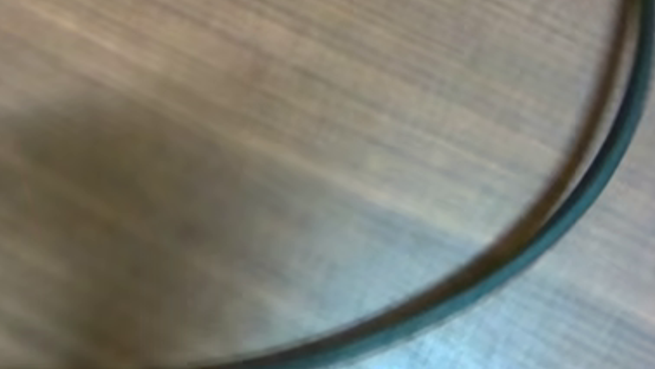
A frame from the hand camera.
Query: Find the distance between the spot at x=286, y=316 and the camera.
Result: 101 mm
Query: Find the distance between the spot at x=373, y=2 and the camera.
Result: 121 mm
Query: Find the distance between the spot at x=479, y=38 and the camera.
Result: 123 mm
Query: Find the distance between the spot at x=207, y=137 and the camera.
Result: 107 mm
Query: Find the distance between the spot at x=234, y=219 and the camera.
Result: 104 mm
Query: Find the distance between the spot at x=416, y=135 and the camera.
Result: 115 mm
